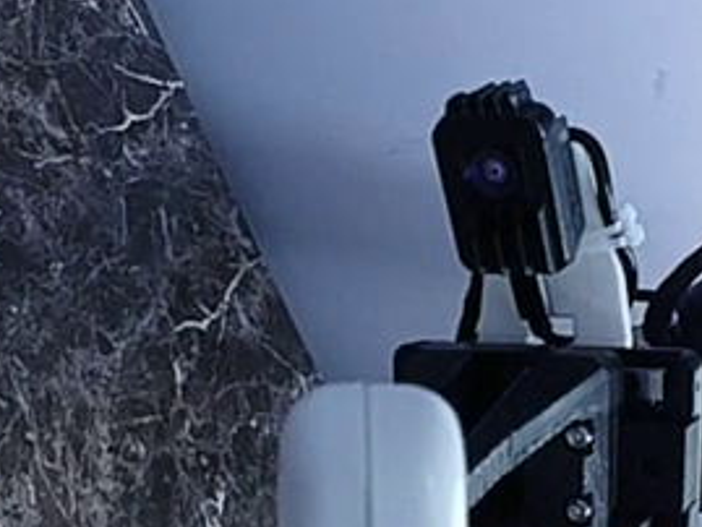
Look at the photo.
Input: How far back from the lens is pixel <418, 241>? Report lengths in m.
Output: 0.857
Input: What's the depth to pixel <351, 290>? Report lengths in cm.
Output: 88.4
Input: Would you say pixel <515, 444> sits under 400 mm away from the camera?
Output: yes
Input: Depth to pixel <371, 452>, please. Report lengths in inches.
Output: 3.0
